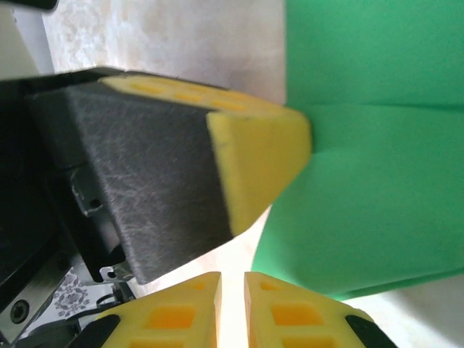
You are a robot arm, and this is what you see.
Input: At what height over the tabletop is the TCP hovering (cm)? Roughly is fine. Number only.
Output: 3
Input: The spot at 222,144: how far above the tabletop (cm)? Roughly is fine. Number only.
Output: 4
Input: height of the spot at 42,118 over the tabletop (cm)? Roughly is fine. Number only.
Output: 7
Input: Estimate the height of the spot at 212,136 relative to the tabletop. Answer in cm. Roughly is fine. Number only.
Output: 4
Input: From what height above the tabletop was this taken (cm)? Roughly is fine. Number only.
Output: 8
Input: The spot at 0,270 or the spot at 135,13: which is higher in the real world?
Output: spot at 0,270
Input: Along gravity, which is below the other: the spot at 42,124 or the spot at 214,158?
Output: spot at 214,158
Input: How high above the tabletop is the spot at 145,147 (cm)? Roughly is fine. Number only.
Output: 6
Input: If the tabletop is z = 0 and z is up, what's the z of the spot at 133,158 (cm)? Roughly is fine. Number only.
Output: 6
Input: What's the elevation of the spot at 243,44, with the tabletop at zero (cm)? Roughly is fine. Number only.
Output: 0
